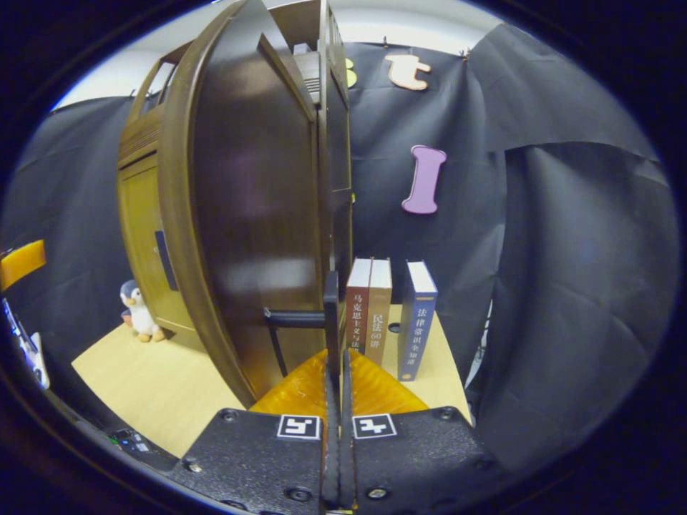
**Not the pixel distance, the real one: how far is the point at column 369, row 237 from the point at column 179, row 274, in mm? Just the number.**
817

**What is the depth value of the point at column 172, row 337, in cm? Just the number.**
56.5

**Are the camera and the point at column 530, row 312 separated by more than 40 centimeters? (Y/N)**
Y

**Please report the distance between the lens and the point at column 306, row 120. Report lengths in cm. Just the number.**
24.1

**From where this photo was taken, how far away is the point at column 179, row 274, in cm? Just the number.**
7.9

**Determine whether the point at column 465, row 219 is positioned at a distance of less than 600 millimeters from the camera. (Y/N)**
N

